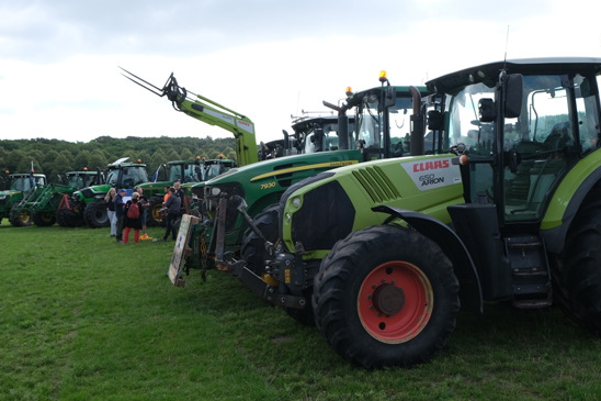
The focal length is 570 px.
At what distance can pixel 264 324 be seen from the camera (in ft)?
21.9

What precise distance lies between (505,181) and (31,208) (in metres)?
20.9

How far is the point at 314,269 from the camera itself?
525 centimetres

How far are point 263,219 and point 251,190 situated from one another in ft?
5.65

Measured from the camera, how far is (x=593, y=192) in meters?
5.42

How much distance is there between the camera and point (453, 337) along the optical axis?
5.65 meters

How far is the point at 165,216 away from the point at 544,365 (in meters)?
12.1

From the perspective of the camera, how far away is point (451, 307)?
15.9ft

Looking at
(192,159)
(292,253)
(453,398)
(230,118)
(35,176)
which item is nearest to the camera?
(453,398)

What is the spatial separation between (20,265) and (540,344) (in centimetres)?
1055

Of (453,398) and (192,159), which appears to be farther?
(192,159)

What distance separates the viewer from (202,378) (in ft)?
16.3

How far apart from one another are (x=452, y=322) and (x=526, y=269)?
3.24 ft

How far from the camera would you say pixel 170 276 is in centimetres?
677

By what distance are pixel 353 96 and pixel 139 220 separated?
8121 millimetres

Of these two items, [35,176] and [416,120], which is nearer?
[416,120]

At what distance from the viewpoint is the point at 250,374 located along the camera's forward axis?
16.4ft

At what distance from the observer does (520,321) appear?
6140mm

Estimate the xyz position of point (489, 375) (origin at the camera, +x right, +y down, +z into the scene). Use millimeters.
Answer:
(1581, 1454, 4719)

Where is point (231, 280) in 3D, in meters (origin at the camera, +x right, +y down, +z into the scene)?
(-1.15, 1.35, 9.68)

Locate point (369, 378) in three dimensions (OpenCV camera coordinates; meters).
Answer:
(0.56, 1.44, 4.62)

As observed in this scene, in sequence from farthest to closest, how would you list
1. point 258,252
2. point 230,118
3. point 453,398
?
point 230,118 → point 258,252 → point 453,398
